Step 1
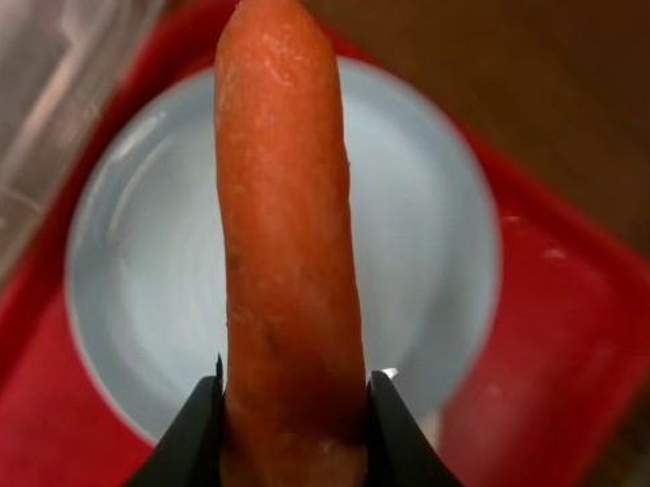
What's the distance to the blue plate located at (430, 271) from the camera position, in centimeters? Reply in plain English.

The estimated depth of the blue plate located at (430, 271) from the camera is 20.1 centimetres.

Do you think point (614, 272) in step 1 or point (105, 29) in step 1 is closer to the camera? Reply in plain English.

Of point (105, 29) in step 1 and point (614, 272) in step 1, the one nearer the lens is point (105, 29) in step 1.

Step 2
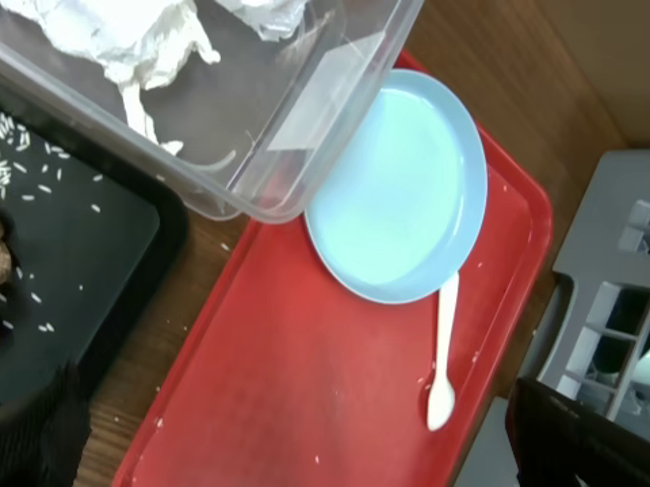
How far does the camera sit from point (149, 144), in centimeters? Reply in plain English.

Looking through the camera, point (149, 144) is about 19.5 centimetres away.

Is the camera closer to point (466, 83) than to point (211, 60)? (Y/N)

N

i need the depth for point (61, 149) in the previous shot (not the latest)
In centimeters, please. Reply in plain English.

From the lens, point (61, 149) in the previous shot (not the latest) is about 15.6 centimetres away.

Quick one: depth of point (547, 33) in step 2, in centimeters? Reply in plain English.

The estimated depth of point (547, 33) in step 2 from the camera is 45.9 centimetres.

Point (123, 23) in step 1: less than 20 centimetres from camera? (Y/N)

Y

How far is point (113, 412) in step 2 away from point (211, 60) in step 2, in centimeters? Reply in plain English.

Measured in 3D, the distance from point (113, 412) in step 2 to point (211, 60) in step 2 is 23.5 centimetres.

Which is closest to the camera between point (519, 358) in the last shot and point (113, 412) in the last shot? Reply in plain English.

Comparing point (519, 358) in the last shot with point (113, 412) in the last shot, the nearer to the camera is point (113, 412) in the last shot.

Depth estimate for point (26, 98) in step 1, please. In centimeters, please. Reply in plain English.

Measured from the camera, point (26, 98) in step 1 is 15.3 centimetres away.

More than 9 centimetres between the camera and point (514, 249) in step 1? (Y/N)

Y

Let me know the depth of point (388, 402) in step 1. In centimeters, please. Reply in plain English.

The camera's distance to point (388, 402) in step 1 comes out to 8.0 centimetres.

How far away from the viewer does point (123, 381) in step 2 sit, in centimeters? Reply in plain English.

Point (123, 381) in step 2 is at a depth of 27.9 centimetres.

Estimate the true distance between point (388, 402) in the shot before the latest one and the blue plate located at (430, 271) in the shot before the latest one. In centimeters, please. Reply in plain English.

Point (388, 402) in the shot before the latest one and the blue plate located at (430, 271) in the shot before the latest one are 12.8 centimetres apart.

